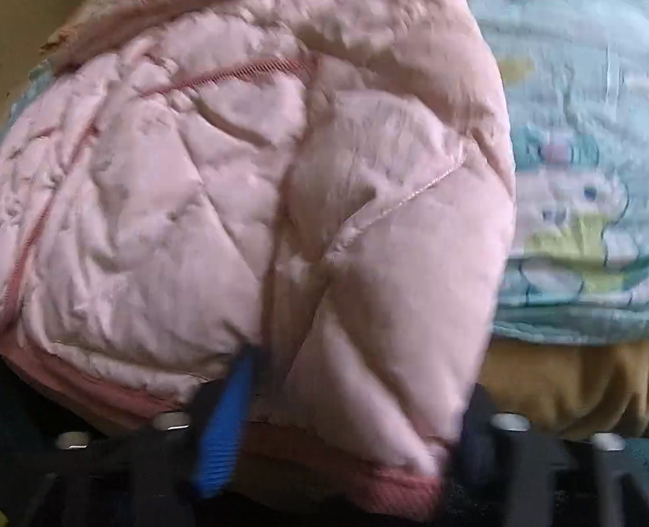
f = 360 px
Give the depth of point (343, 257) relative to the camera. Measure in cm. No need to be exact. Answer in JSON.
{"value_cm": 10}

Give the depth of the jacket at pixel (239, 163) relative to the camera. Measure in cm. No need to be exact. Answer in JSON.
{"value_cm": 13}

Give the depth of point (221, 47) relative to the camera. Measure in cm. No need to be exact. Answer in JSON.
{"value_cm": 19}

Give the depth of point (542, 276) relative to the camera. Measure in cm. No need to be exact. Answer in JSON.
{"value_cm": 11}

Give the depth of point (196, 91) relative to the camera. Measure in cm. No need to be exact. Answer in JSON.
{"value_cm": 16}

